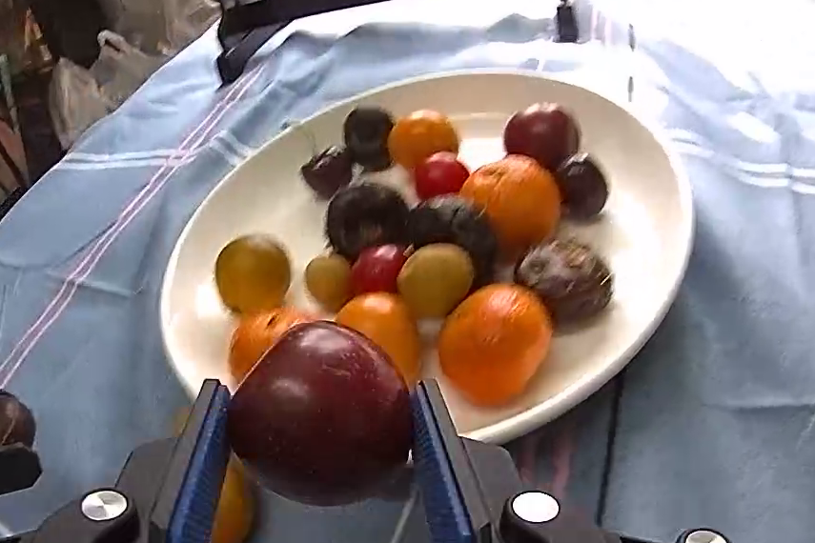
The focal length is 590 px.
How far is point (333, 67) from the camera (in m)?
0.510
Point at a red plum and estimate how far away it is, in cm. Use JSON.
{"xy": [320, 423], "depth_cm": 11.0}
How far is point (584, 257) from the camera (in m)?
0.218
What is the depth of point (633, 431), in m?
0.180
